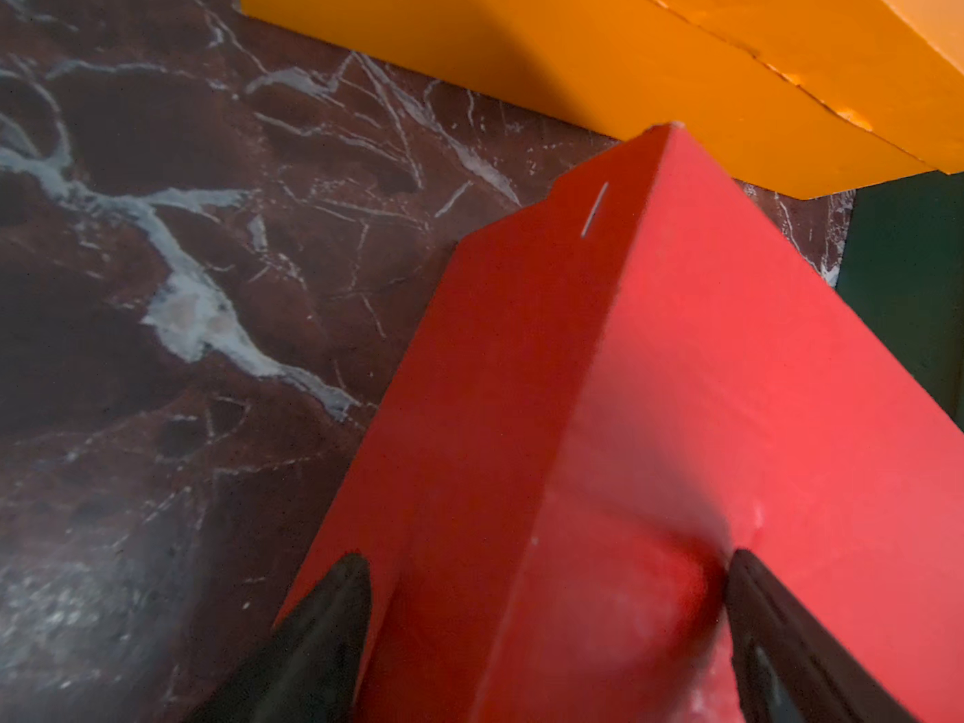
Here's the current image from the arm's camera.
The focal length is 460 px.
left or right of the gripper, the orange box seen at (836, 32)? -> Right
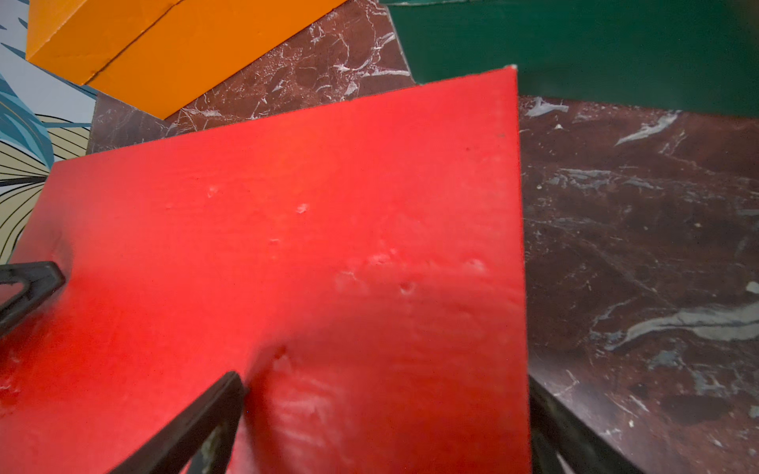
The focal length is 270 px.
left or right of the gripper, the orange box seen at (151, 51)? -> Left
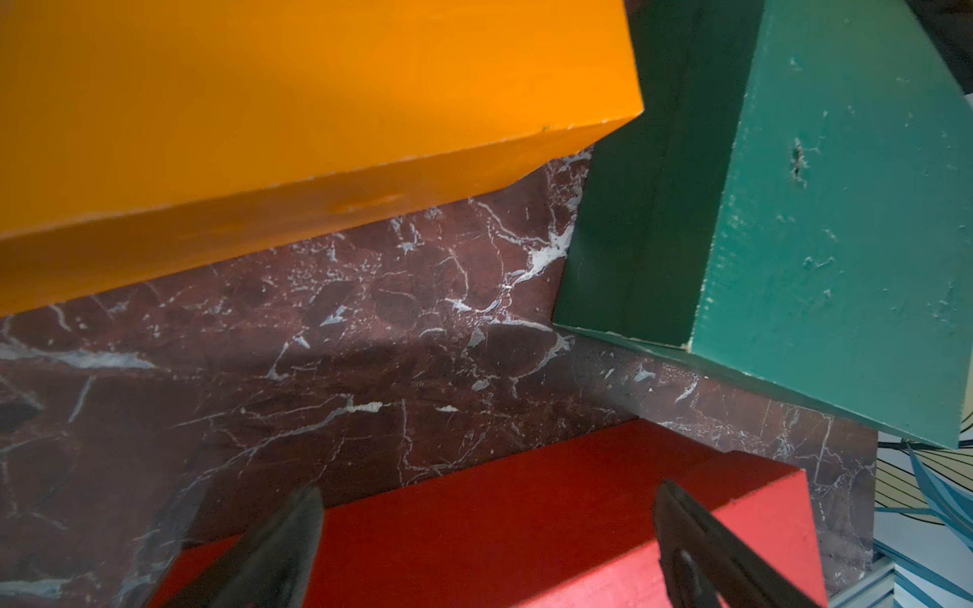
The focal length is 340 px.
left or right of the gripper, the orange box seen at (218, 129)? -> Left
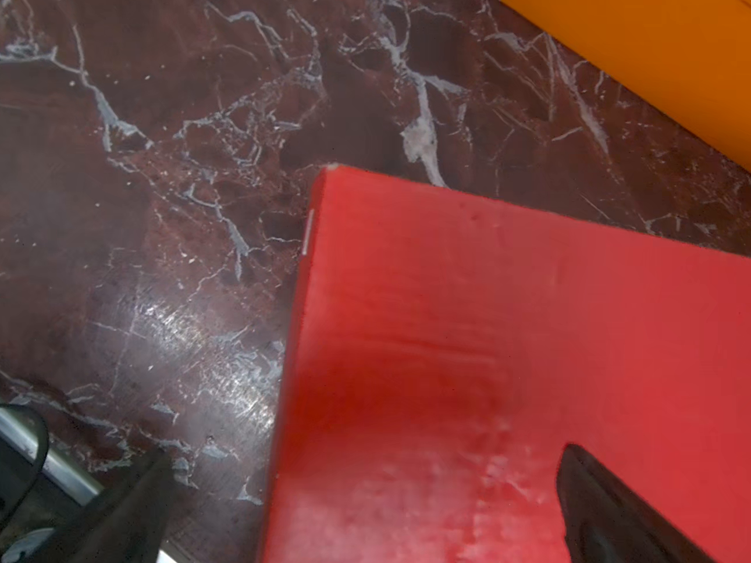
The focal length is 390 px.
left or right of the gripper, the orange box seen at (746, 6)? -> Right
